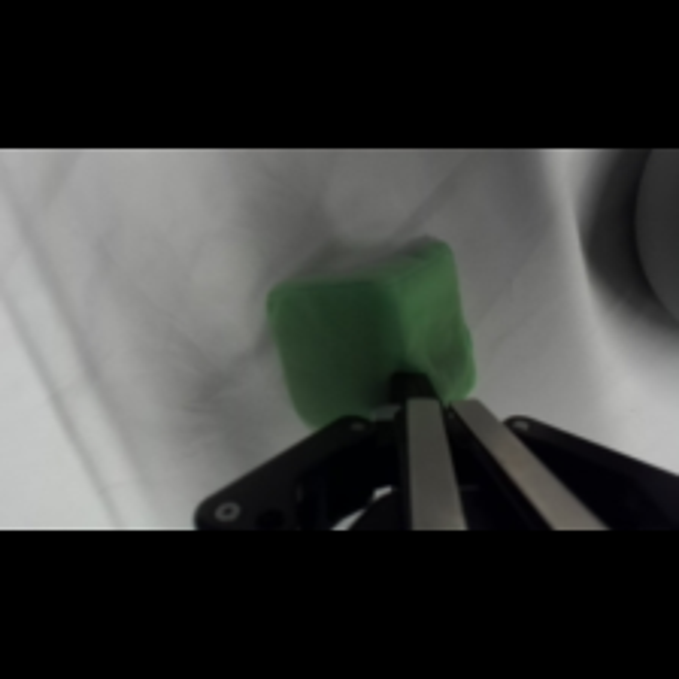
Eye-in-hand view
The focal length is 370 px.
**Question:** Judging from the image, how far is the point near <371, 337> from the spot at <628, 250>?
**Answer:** 16.5cm

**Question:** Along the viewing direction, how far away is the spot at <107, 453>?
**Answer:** 19.4cm

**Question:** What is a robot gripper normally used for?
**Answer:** It is used for grasping and moving objects.

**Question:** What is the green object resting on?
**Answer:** A white, cloth-like surface

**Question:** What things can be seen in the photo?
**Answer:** A green object, a gripper, white fabric, a dark rounded object

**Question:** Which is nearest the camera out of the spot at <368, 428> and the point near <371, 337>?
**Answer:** The spot at <368, 428>

